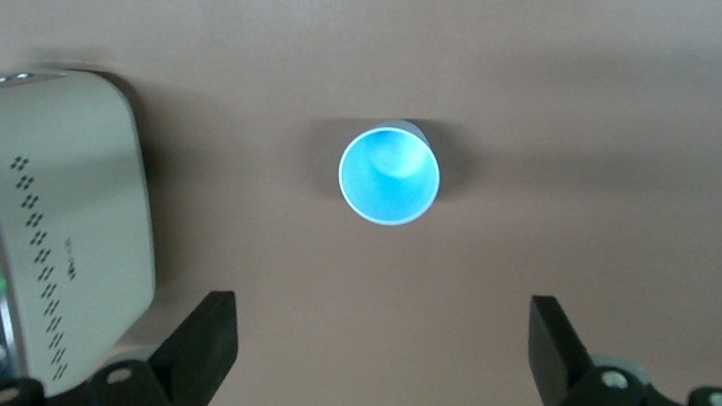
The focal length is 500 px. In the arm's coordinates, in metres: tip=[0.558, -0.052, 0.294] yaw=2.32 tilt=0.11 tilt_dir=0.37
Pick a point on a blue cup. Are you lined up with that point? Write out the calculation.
Blue cup: pixel (389, 170)
Going straight down, the gripper lands at: (417, 139)
Error right in the picture: about -0.027 m
Error up in the picture: about -0.030 m
Picture right, in the arm's axes = (cos(yaw), sin(yaw)) = (cos(2.32), sin(2.32)) = (-0.681, 0.732)
Picture up, in the arm's axes = (-sin(yaw), cos(yaw)) = (-0.732, -0.681)
Move = error right * picture right + error up * picture up = -0.027 * (-0.681, 0.732) + (-0.030) * (-0.732, -0.681) = (0.040, 0.001) m
Target = tip + move = (0.558, -0.052) + (0.040, 0.001) = (0.598, -0.051) m
Length of the move = sqrt(0.040^2 + 0.001^2) = 0.040 m
Lined up (within 0.02 m)? 0.040 >= 0.02, so no
